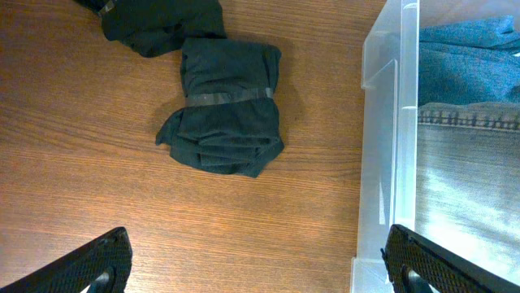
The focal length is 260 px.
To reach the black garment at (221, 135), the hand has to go left.
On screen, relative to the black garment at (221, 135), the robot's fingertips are lower.
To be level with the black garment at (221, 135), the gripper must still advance 193 millimetres.
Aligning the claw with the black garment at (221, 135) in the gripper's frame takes 42 millimetres to the left and 43 millimetres down.
